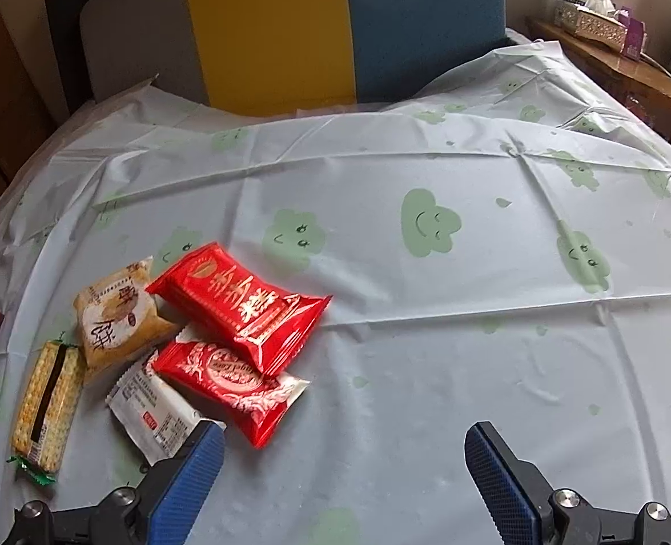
Pixel 180,511 has a depth from the camera of 67 mm.
Of the pair pixel 505,107 and the big round table @ 461,329, the one farther out is pixel 505,107.
The direct distance between pixel 334,195 and the big round table @ 461,329 works out to 143 mm.
From the lens, pixel 334,195 is about 273 mm away.
Seen from the camera, pixel 514,192 lies at a depth of 262 mm.
The distance of pixel 180,511 from pixel 514,192 is about 299 mm.
Between pixel 505,107 and pixel 477,531, the distance is 635 mm.
